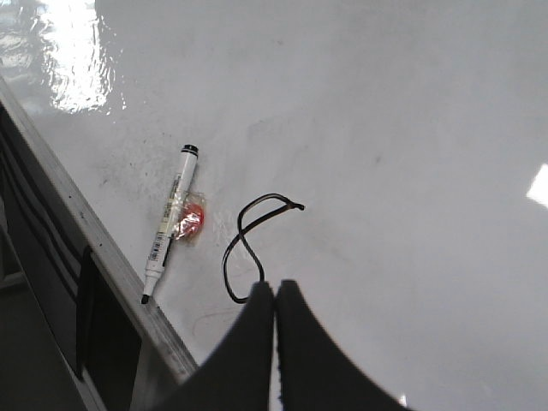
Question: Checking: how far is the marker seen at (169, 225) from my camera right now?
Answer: Somewhere near 36.5 cm.

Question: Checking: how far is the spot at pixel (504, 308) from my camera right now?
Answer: Somewhere near 25.6 cm.

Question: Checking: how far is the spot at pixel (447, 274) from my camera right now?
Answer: Somewhere near 27.5 cm.

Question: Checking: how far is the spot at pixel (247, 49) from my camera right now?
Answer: Somewhere near 42.0 cm.

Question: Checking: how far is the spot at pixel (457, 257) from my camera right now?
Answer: Somewhere near 27.6 cm.

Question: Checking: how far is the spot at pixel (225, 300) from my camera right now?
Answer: Somewhere near 32.6 cm.

